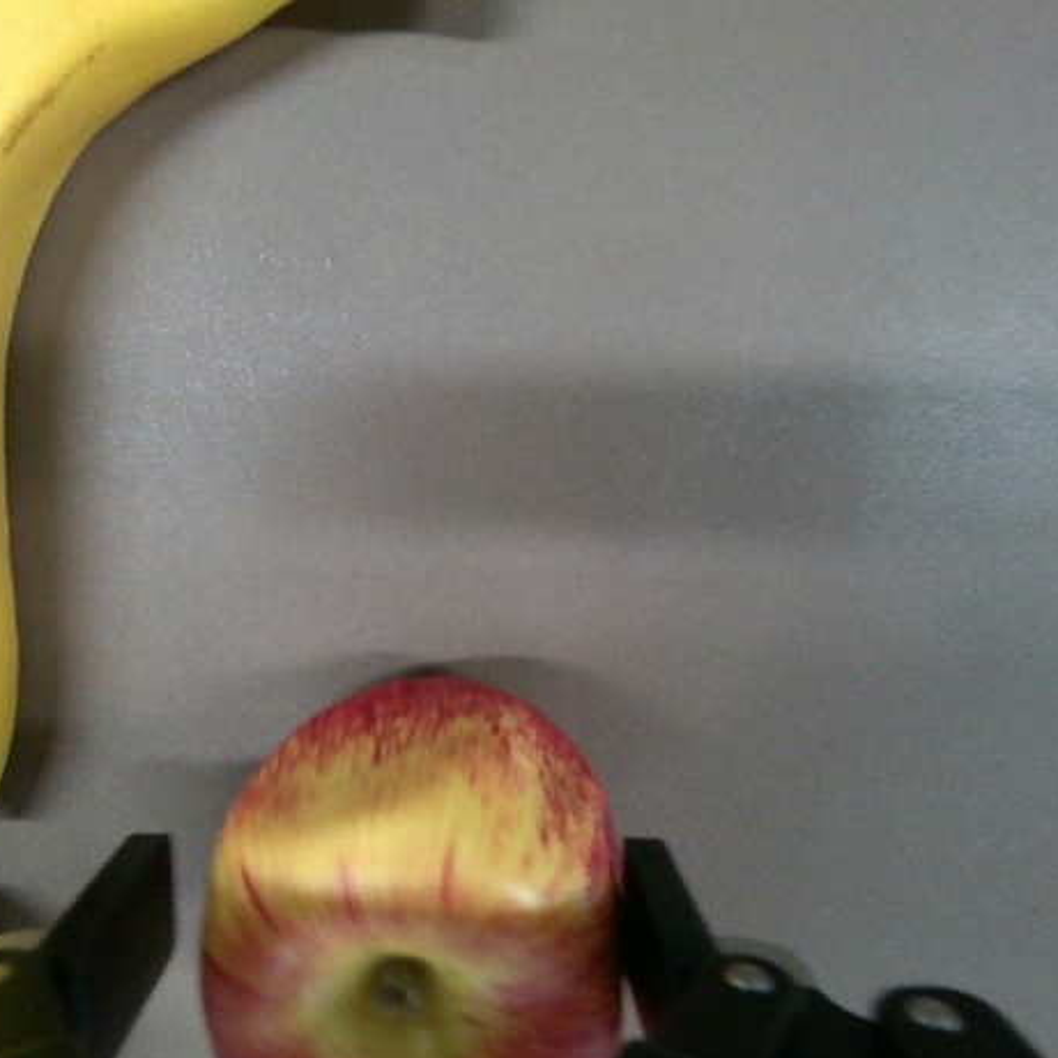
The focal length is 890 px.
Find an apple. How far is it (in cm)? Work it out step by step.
Location: (410, 914)
Opposite edges: (210, 888), (619, 888)
Apparent size = 619 - 210 = 409 px
Physical size: about 6.0 cm
Depth = focal length * physical size / apparent size = 890 * 6.0 / 409 = 13.1 cm
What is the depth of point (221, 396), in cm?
17.1
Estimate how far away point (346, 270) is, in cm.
16.6
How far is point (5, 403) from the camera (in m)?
0.17
